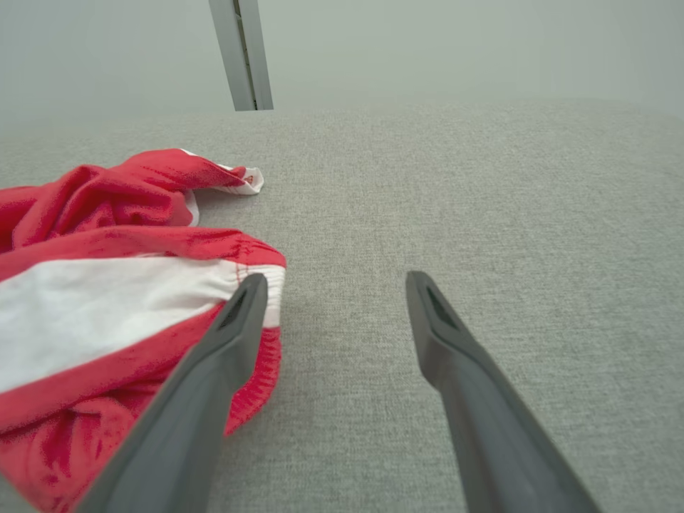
Prompt: Estimate the distance between the camera and the garment at (45,298). Reply in plain English.
Response: The garment at (45,298) appears at a camera distance of 10.9 cm.

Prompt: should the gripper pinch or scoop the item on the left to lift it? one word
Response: Pinch

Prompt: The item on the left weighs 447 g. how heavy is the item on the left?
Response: It weighs 447 g.

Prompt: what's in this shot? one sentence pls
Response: A crumpled red and white piece of clothing lies on a grey fabric-like surface at the left, with two dark gripper fingers in front and a pale wall behind.

Prompt: camera to point (198,100) distance pls
Reply in plain English.
Response: Point (198,100) lies at roughly 65.1 cm from the camera.

